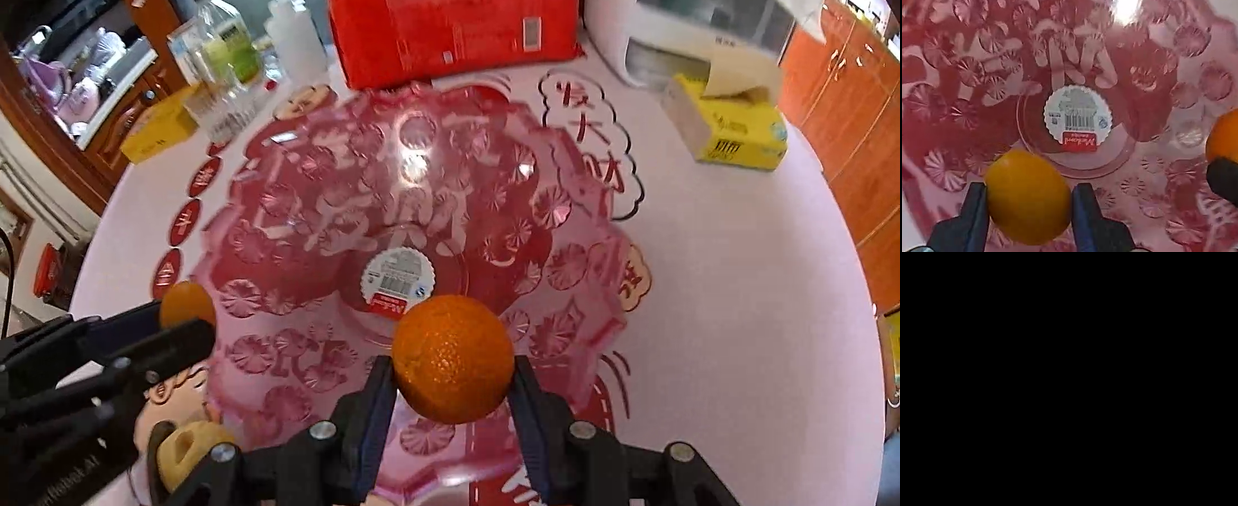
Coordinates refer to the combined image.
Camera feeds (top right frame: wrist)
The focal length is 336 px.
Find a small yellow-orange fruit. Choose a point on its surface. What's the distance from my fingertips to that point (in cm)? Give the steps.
Where the fingertips would meet: pixel (1024, 196), depth ≈ 13.1 cm
Small yellow-orange fruit: pixel (1029, 197), depth ≈ 11.0 cm
Forward = object depth − fingertip depth = 11.0 − 13.1 = -2.1 cm
Right of the fingertips ≈ 0.2 cm
Down from the fingertips ≈ -0.5 cm
Total distance = √(forward² + right² + down²) = √((-2.1)² + 0.2² + (-0.5)²) = 2.2 cm
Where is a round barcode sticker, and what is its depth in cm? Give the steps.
Pixel: (1076, 115)
Opposite edges: (1051, 95), (1104, 141)
Size in pixels = √((1104 − 1051)² + (141 − 95)²) = 70 px
Physical size ≈ 5.4 cm
Depth = focal length × physical size ÷ size in pixels = 336 × 5.4 ÷ 70 = 25.9 cm
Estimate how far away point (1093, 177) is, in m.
0.237
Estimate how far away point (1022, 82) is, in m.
0.265
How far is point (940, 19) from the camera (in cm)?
22.0
